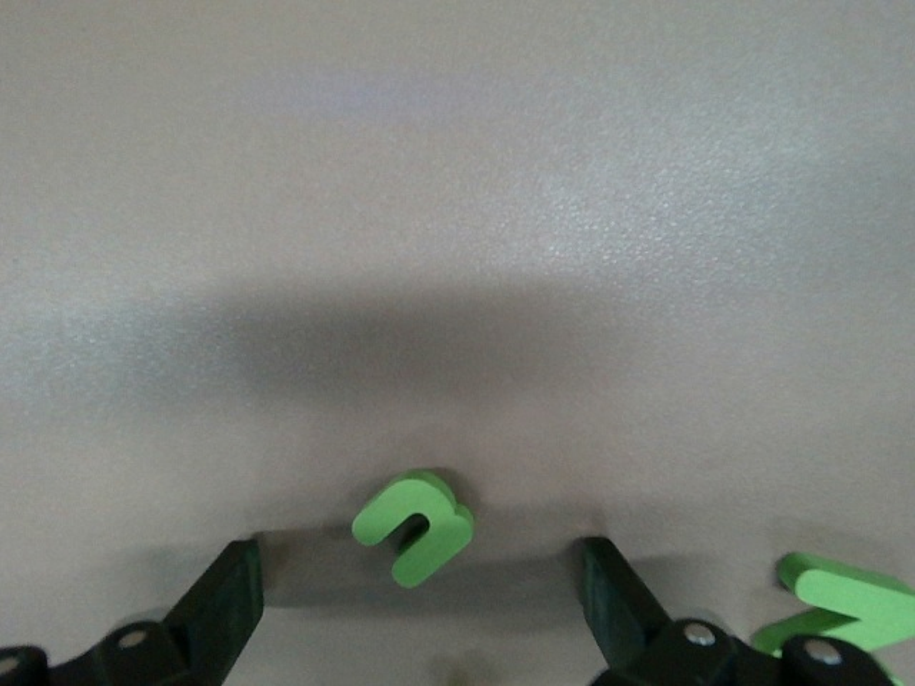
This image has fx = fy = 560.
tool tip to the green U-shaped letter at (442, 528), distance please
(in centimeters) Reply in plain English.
The straight-line distance between the gripper tips and the green U-shaped letter at (442, 528) is 3.4 cm.
